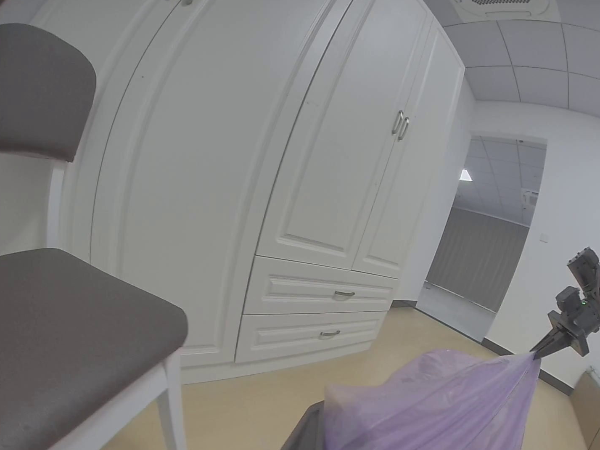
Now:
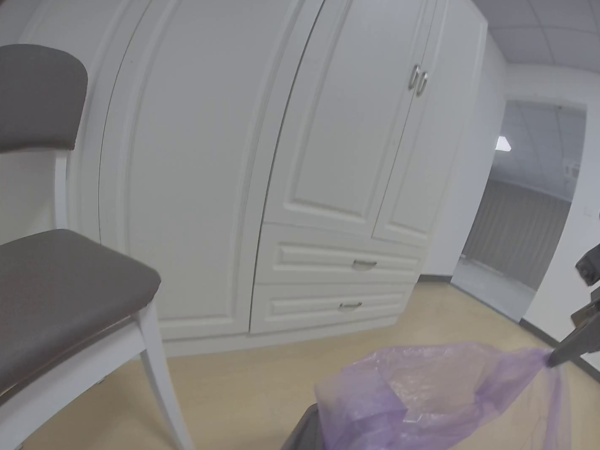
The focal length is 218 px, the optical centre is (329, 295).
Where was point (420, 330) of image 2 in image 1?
[392, 354]
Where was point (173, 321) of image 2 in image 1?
hidden
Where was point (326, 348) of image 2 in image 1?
[307, 375]
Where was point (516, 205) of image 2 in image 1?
[475, 232]
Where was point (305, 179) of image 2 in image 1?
[297, 216]
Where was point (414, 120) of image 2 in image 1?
[394, 163]
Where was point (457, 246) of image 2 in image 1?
[422, 273]
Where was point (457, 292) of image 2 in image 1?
[423, 316]
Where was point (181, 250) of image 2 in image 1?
[174, 278]
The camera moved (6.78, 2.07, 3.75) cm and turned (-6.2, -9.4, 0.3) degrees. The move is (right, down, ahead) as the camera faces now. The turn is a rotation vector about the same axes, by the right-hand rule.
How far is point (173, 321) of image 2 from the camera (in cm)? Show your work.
Match in image 1: hidden, so can't triangulate
Estimated depth ≈ 53.9 cm
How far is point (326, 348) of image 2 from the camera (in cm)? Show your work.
Match in image 1: (307, 375)
Lens distortion: small
Without the rotation = (307, 375) rotated by (6.2, 9.4, -0.3) degrees = (343, 349)
Disparity in x = 343 − 326 = 17 px
Pixels from centre = 343 − 329 = 14 px
Depth = (focal length × move right − pixels from centre × move ahead) / disparity = (218 × 6.78 − 14 × 3.75) / 17 = (1478.04 − 52.5) / 17 = 1425.54 / 17 = 83.9 cm
